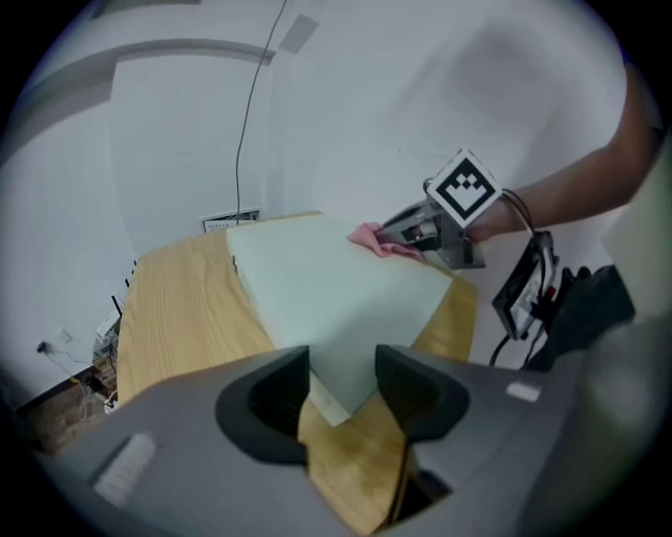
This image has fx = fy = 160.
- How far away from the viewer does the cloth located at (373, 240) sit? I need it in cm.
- 25.0 centimetres.
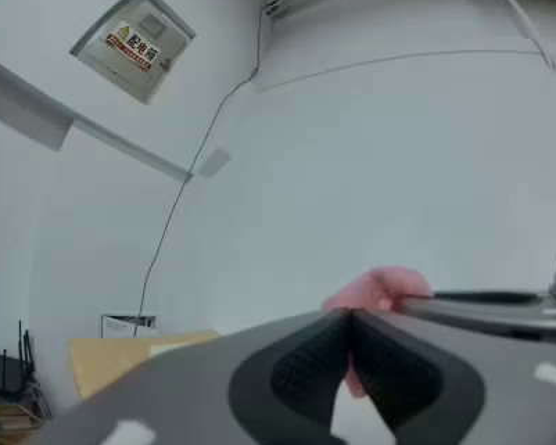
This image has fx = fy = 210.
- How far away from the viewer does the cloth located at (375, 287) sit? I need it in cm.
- 12.1 centimetres.
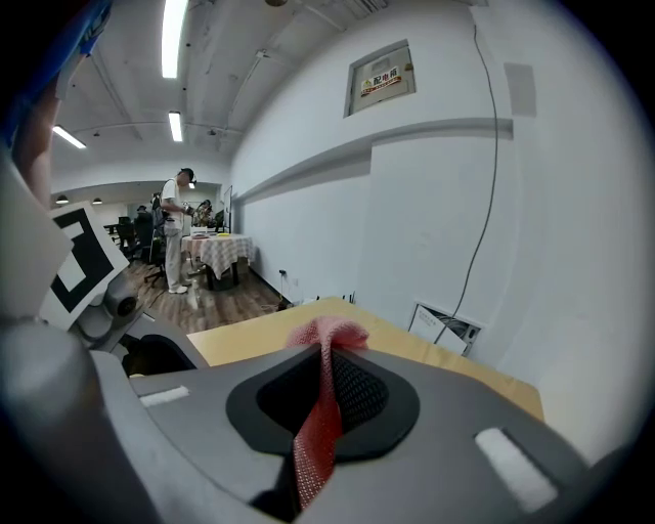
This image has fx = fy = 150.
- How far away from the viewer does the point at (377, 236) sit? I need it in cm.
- 75.8 centimetres.
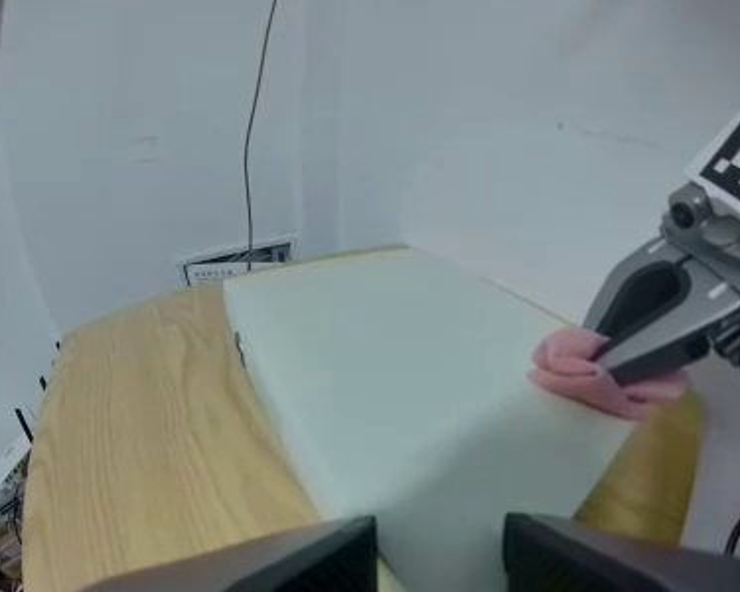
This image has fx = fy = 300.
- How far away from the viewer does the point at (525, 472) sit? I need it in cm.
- 9.5 centimetres.
